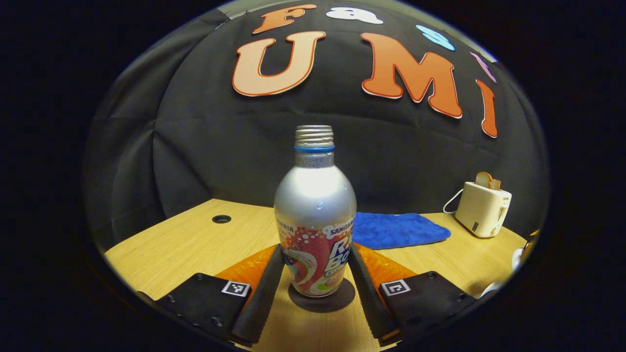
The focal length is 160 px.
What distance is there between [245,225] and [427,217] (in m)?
0.559

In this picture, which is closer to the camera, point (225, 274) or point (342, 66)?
point (225, 274)

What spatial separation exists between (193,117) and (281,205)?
52.1 centimetres

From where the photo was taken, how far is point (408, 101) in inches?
12.91

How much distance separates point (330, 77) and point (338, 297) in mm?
505

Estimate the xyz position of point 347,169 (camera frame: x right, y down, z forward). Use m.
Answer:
(0.091, -0.031, 0.399)

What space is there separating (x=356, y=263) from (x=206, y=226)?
364 mm

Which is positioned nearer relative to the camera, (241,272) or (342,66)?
(241,272)

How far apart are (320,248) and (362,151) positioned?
34.0 cm

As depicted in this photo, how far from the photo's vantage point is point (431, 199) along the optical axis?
0.422 meters

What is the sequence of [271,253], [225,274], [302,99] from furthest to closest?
[302,99], [271,253], [225,274]

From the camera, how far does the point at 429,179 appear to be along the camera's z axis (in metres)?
0.399

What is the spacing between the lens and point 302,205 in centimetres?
8.7

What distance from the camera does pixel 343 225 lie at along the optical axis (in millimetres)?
94

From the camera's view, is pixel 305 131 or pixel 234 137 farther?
pixel 234 137

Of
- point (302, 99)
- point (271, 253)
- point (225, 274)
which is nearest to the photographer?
point (225, 274)

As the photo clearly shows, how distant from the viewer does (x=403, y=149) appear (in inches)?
14.72

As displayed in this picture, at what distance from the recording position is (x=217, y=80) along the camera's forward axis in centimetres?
33.0

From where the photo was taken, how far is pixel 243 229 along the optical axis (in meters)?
0.327

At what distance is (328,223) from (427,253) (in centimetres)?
31.5

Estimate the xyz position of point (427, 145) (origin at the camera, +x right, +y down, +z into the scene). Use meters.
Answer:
(0.344, -0.117, 0.365)

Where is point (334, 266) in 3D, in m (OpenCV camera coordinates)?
(0.018, 0.080, 0.109)

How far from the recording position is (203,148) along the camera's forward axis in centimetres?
39.6
